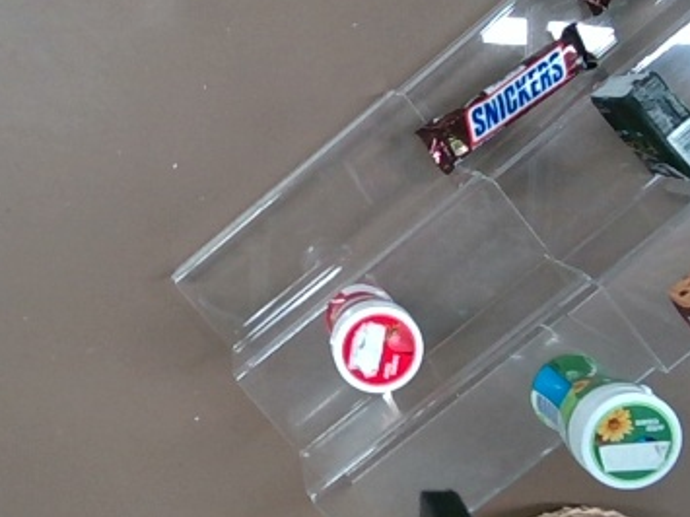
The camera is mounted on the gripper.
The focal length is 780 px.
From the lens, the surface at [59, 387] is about 602 mm away.
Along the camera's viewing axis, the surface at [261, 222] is 595 mm out.
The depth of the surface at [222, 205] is 593 mm.
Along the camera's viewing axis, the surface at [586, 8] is 584 mm out.
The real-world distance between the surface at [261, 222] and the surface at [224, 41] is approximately 141 mm.
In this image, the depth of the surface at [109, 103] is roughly 573 mm.
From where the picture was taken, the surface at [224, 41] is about 574 mm away.
